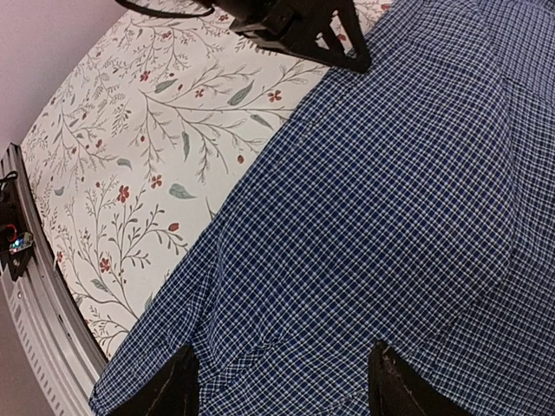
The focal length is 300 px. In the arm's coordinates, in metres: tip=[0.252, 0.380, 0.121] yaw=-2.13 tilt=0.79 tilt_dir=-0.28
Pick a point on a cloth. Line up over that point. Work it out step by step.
Cloth: at (390, 220)
Going straight down, the gripper lands at: (322, 329)
Error right in the picture ≈ 0.050 m
Error up in the picture ≈ 0.067 m
Picture right, in the arm's axes = (cos(yaw), sin(yaw)) = (cos(-2.13), sin(-2.13)) = (-0.531, -0.848)
Picture up, in the arm's axes = (-sin(yaw), cos(yaw)) = (0.848, -0.531)
Move = error right · picture right + error up · picture up = 0.050 · (-0.531, -0.848) + 0.067 · (0.848, -0.531) = (0.030, -0.078) m
New position = tip + move = (0.252, 0.380) + (0.030, -0.078) = (0.282, 0.302) m
Distance to move = √(0.030² + (-0.078)²) = 0.084 m
Lined up before moving (within 0.02 m)? 0.084 ≥ 0.02, so no
